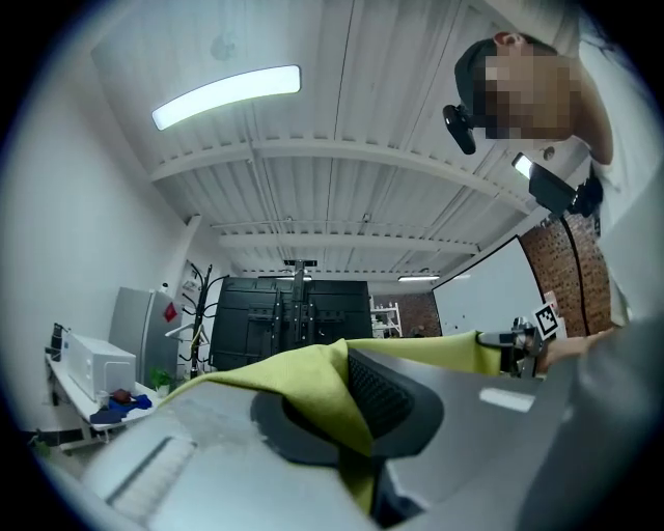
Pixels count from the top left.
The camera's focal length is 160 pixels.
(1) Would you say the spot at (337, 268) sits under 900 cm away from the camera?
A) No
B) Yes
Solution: B) Yes
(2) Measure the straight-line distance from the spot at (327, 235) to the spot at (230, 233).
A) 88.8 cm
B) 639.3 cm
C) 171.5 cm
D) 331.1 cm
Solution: C) 171.5 cm
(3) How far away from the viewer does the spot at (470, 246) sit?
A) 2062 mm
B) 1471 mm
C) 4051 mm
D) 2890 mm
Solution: D) 2890 mm
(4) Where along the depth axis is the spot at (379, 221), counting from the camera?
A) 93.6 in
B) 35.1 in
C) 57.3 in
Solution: A) 93.6 in
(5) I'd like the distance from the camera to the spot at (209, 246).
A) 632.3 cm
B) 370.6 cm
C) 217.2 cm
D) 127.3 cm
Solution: C) 217.2 cm
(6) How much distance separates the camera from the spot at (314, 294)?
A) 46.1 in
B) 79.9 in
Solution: A) 46.1 in
